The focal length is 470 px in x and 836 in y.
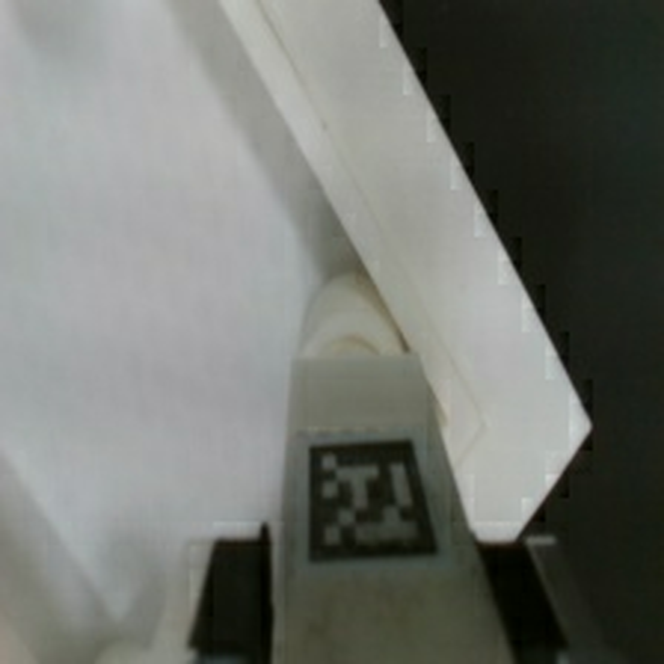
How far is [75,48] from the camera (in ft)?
0.463

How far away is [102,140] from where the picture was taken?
0.476 ft

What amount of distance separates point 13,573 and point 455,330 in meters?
0.166

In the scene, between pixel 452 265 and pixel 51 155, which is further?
pixel 51 155

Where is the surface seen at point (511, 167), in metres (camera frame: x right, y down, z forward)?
(0.053, -0.027, 0.144)

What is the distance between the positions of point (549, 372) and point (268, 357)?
3.32 inches

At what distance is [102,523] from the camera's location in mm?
167

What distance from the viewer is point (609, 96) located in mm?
139

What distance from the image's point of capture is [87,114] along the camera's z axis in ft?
0.473

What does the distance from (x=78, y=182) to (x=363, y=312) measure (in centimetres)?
9.4

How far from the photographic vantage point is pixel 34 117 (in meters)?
0.145

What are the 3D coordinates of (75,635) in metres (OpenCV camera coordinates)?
(-0.098, 0.065, 0.175)

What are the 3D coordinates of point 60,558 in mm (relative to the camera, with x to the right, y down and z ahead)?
(-100, 47, 170)

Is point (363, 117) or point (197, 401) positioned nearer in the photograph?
point (363, 117)

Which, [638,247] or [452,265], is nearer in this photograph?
[452,265]

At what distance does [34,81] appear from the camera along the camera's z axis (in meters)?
0.143

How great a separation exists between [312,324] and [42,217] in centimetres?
9.0

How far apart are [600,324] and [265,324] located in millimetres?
107

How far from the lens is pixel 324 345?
12.6 centimetres

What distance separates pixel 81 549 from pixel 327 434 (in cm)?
13.2

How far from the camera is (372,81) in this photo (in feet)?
0.373
